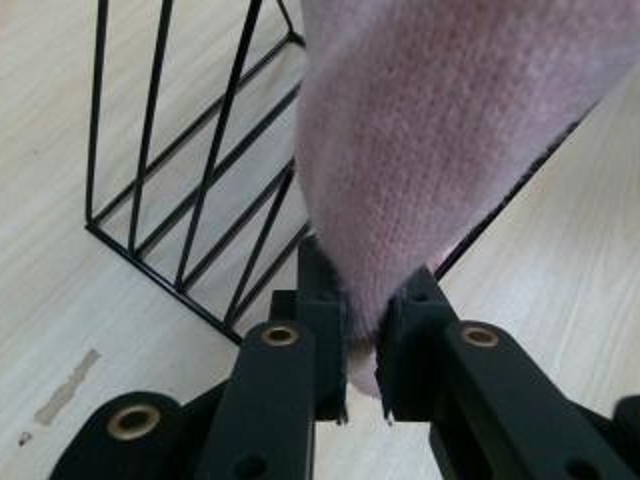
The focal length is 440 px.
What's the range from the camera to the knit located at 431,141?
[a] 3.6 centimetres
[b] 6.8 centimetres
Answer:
[b]
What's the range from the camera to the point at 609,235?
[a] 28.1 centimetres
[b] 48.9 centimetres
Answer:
[a]
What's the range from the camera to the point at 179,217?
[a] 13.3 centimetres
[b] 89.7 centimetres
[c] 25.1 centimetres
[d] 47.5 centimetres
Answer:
[c]
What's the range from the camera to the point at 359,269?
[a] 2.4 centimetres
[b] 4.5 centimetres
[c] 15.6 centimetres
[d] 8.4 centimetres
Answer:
[d]
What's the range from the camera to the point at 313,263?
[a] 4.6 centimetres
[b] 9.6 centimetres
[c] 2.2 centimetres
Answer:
[b]
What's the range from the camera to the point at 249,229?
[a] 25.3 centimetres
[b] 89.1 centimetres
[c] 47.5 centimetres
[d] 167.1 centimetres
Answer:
[a]
